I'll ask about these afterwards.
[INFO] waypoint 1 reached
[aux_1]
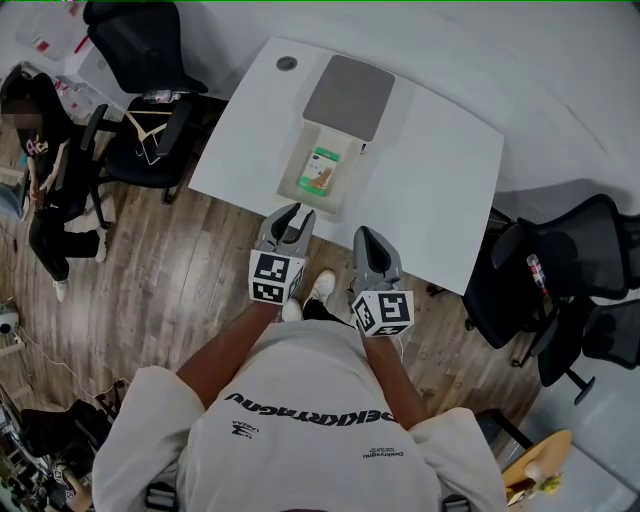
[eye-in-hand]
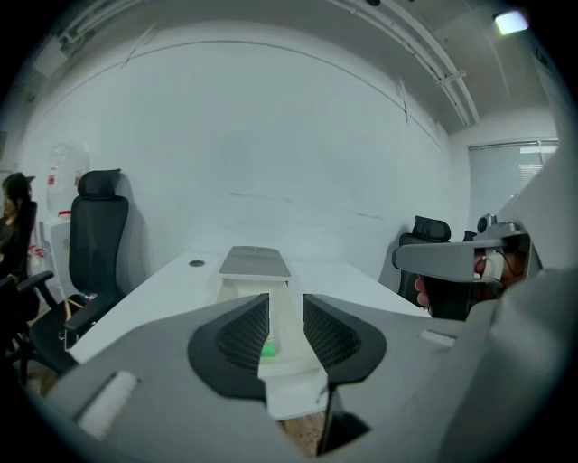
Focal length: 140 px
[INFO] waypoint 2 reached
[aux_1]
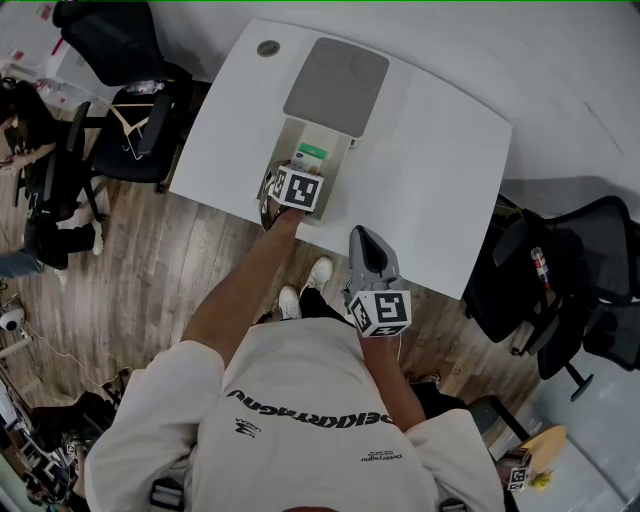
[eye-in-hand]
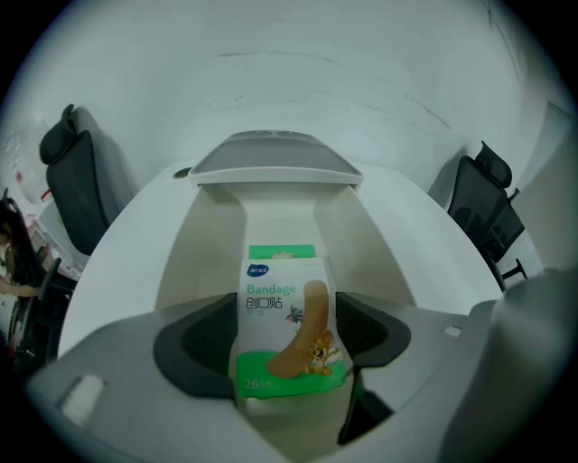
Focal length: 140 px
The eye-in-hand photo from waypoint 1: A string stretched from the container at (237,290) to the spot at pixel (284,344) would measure 197mm.
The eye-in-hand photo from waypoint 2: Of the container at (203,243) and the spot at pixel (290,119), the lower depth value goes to the container at (203,243).
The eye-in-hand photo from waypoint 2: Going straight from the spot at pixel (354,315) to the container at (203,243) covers 134mm.
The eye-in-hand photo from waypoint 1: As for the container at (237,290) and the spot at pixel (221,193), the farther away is the spot at pixel (221,193).
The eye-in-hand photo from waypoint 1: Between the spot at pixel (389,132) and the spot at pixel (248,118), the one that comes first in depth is the spot at pixel (248,118).
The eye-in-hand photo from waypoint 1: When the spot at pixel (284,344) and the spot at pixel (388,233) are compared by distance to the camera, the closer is the spot at pixel (284,344).
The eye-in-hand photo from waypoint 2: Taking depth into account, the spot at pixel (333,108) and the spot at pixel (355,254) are 448mm apart.
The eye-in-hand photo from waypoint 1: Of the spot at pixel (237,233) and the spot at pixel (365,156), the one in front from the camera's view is the spot at pixel (237,233).
